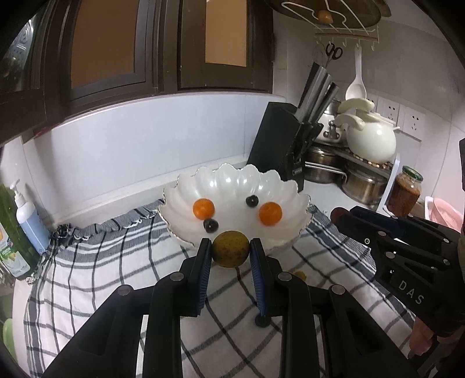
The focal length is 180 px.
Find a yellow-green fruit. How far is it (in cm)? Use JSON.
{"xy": [230, 244], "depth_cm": 11.1}
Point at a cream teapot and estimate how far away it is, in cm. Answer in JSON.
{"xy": [370, 137], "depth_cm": 32.1}
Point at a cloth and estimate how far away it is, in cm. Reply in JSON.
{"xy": [133, 249], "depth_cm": 29.2}
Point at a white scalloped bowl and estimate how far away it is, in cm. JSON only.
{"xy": [228, 185], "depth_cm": 43.8}
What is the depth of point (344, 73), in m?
0.371
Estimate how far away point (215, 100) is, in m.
0.407
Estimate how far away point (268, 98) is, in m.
0.499
